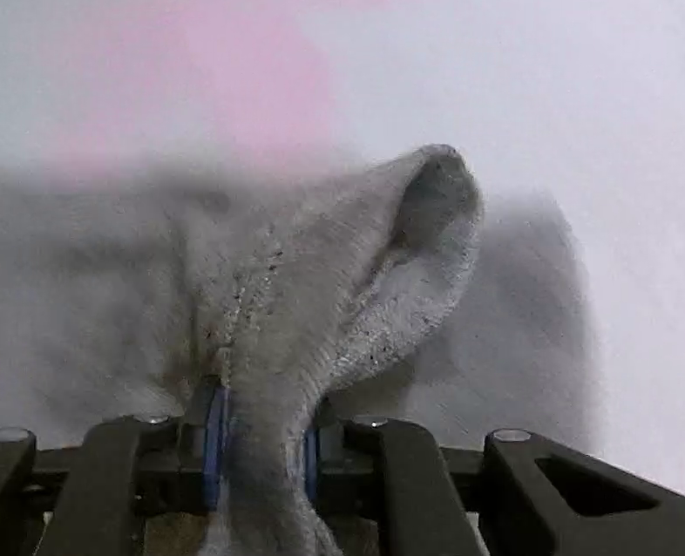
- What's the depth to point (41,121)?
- 38.2 centimetres.
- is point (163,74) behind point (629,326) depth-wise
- Yep.
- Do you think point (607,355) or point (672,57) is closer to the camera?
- Point (607,355).
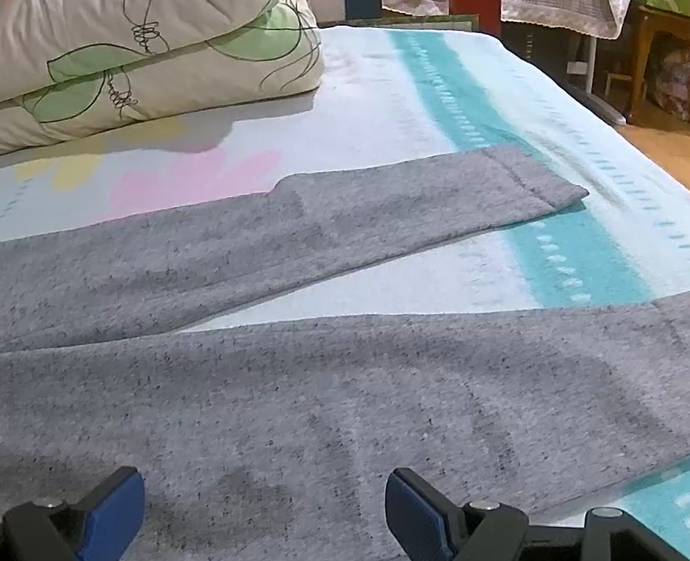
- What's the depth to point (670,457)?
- 29.2 centimetres.
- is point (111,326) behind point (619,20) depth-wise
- Nope.
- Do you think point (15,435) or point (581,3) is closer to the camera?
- Point (15,435).
